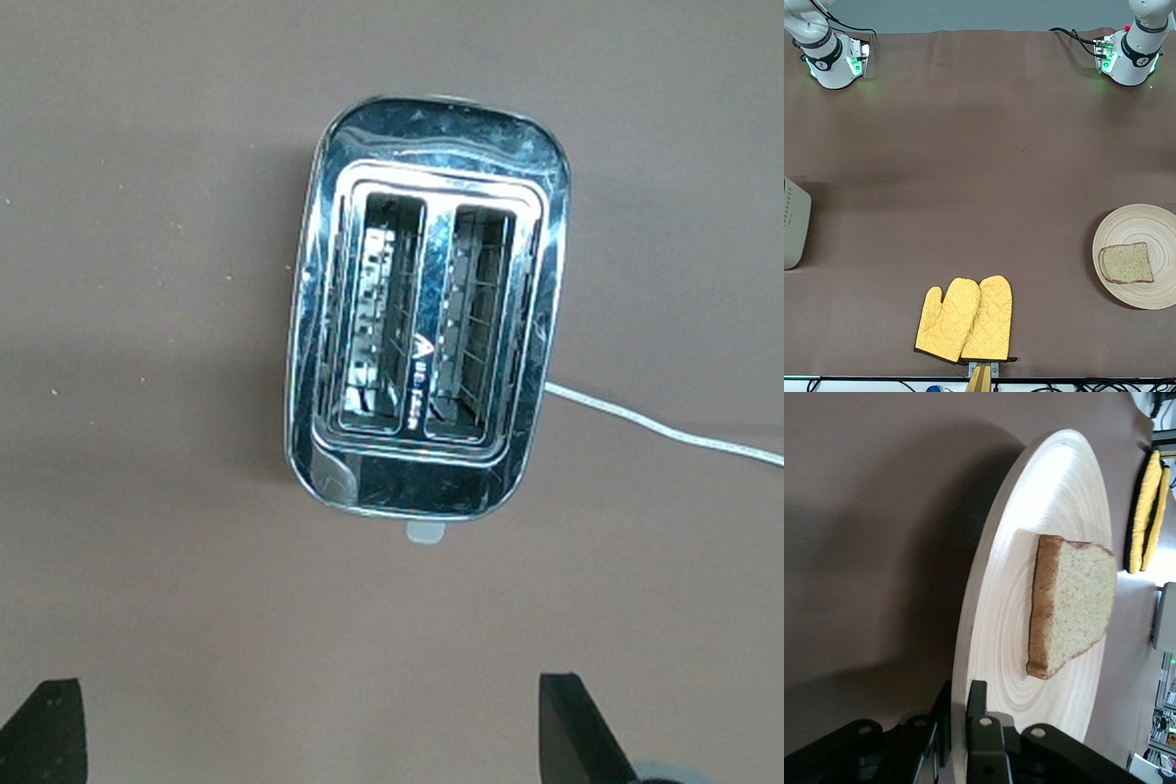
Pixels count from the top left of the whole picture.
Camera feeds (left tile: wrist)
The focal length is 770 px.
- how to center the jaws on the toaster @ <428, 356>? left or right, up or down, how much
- 52mm to the right; 56mm up
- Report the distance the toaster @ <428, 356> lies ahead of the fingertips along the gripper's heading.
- about 300mm
